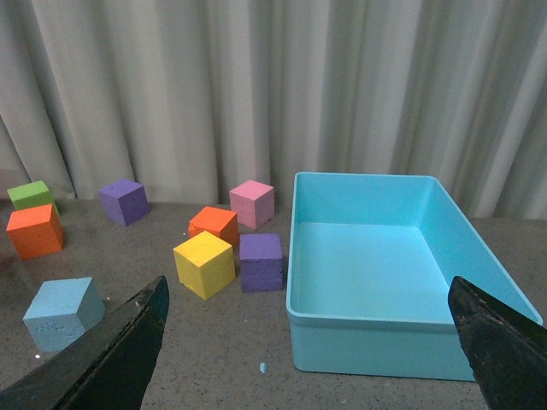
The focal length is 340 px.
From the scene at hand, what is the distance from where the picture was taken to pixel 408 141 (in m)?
0.667

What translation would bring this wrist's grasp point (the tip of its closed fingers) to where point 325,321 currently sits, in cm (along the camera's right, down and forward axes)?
(4.1, 8.4, 22.1)

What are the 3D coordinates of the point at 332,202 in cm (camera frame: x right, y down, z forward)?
(10.8, -1.3, 62.6)

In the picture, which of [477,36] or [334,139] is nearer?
[477,36]

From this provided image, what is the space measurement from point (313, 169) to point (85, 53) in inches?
17.84

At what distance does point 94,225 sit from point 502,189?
0.793 metres

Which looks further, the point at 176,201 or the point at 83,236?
the point at 176,201

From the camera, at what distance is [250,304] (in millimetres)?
468

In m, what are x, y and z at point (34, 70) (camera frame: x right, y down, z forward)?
(-0.443, -0.257, 0.623)

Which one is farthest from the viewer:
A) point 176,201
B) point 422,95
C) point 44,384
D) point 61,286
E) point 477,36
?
point 176,201

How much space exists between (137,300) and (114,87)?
655 millimetres

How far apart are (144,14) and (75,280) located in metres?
0.429

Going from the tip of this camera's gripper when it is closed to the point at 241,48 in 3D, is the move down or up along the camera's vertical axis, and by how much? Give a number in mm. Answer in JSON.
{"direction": "up", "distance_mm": 293}

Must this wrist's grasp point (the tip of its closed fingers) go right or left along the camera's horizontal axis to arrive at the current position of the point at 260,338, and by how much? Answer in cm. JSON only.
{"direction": "left", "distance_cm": 2.5}

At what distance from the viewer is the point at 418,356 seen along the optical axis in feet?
1.122

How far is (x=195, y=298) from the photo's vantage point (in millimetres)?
479

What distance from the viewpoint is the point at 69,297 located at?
396 millimetres

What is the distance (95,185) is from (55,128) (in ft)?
0.440

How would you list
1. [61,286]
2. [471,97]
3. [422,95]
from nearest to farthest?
[61,286] → [471,97] → [422,95]

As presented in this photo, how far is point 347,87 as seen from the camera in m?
0.633

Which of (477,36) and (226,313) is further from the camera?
(477,36)

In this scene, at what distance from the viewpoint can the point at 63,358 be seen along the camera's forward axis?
0.220 ft

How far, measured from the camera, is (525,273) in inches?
20.69

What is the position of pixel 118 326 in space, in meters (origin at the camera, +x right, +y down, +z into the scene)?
(-0.035, 0.026, 0.076)

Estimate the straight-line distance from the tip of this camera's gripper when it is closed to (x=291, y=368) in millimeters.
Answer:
324

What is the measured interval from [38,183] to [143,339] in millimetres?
741

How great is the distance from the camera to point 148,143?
68.1 centimetres
